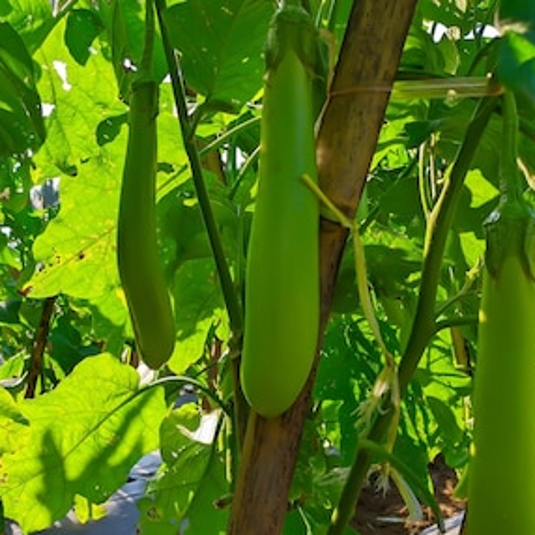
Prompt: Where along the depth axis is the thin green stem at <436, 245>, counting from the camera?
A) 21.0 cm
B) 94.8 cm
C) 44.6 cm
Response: B)

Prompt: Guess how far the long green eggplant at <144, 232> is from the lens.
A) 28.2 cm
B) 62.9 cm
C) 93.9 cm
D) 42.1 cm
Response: C)

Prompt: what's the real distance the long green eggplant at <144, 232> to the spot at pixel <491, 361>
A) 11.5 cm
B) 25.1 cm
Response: B)

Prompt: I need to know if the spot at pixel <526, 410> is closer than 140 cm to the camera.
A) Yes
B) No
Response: A)

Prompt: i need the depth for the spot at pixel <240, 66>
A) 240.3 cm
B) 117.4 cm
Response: B)

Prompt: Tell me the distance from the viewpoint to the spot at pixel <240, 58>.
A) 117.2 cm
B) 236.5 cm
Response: A)

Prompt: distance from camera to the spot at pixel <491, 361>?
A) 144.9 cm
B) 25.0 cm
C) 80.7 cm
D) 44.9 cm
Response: C)

